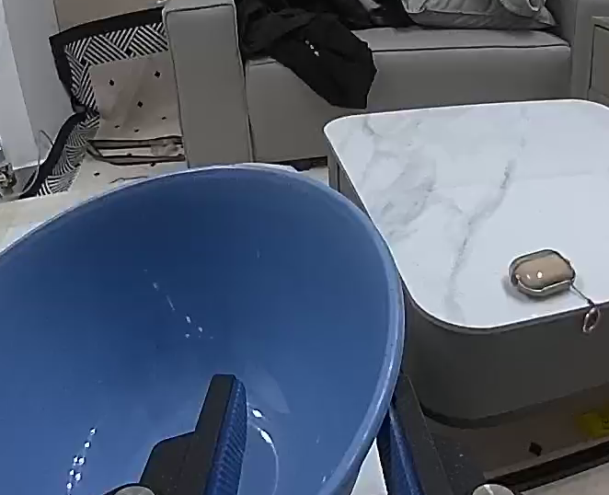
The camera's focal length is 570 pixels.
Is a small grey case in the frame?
Yes.

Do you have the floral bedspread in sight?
No.

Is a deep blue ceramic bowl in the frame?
Yes.

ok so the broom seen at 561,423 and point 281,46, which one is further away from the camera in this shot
No broom in this image.

